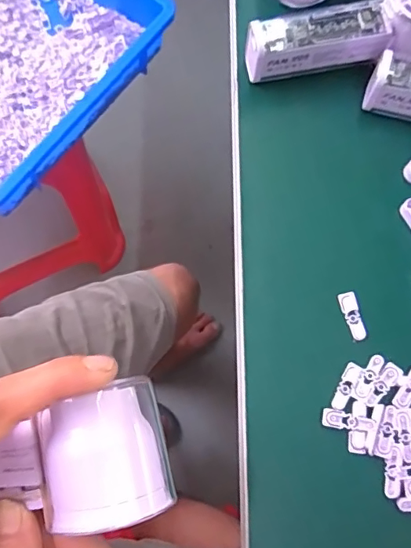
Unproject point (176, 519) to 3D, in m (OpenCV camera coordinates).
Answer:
(-0.037, 0.302, 0.581)

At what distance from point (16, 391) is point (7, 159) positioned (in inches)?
19.70

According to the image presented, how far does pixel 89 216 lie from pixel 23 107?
0.32 m

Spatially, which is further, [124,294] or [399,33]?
[124,294]

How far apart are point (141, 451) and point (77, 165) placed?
784mm

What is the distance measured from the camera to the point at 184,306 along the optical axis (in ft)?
2.04

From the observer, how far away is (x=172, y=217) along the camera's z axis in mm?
1129

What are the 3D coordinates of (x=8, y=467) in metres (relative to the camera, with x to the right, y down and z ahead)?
(-0.096, 0.095, 0.226)

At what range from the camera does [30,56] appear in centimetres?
68.0

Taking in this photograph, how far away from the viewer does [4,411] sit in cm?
19.1

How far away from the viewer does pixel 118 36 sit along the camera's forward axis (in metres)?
0.70

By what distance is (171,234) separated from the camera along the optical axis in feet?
3.73

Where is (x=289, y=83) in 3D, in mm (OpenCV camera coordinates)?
(62, -146, 412)

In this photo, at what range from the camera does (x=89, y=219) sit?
95.8 centimetres

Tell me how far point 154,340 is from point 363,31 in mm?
351

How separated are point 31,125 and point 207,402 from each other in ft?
2.02

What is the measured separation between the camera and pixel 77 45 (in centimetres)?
68.3

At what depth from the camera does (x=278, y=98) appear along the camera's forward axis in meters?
0.41

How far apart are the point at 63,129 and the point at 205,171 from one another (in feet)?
1.75

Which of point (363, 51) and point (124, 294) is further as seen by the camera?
point (124, 294)
